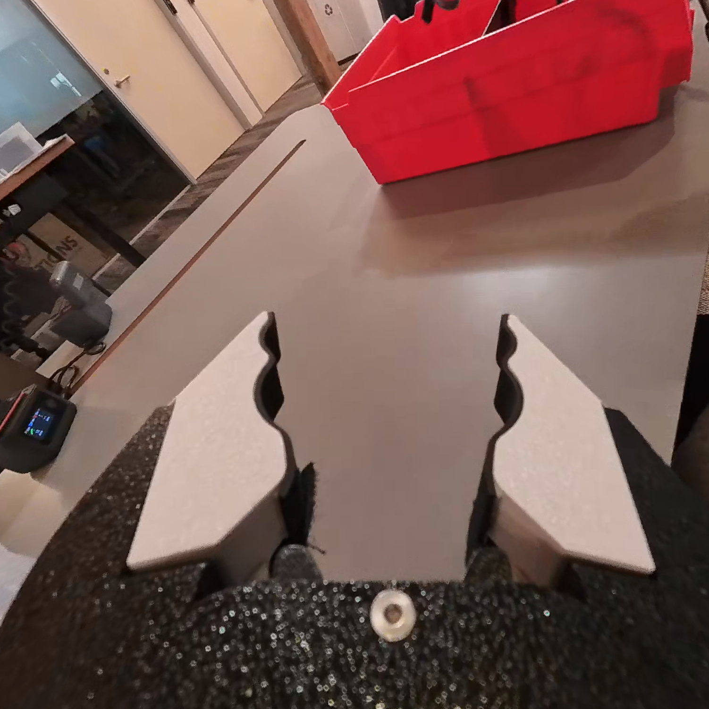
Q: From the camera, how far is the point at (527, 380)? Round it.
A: The camera is 9 centimeters from the point at (527, 380).
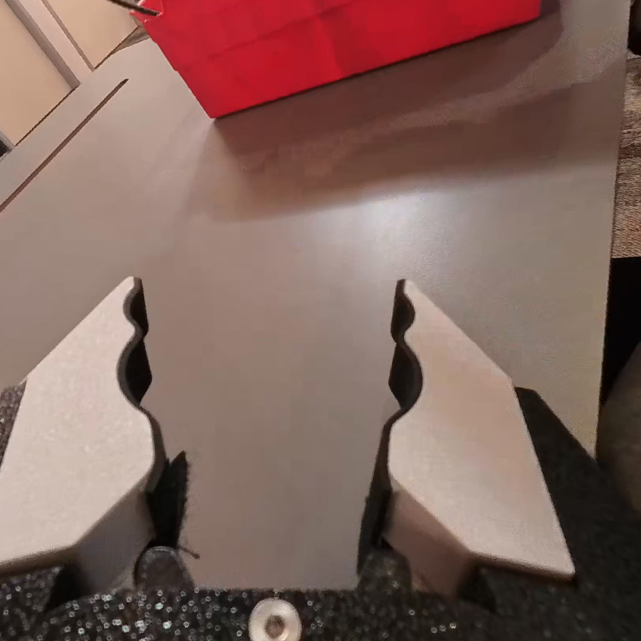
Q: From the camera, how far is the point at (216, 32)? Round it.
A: The camera is 33 centimeters from the point at (216, 32).
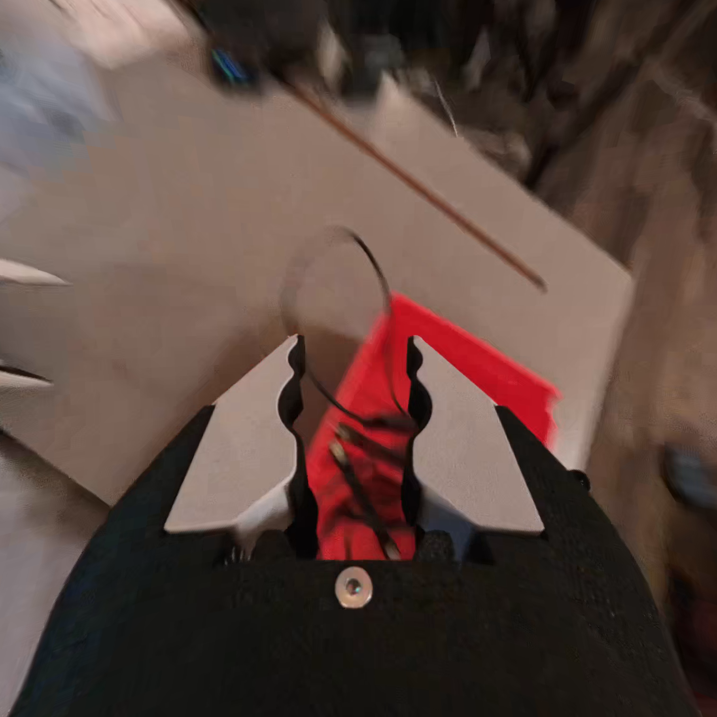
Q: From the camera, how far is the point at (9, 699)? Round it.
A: The camera is 26 centimeters from the point at (9, 699).
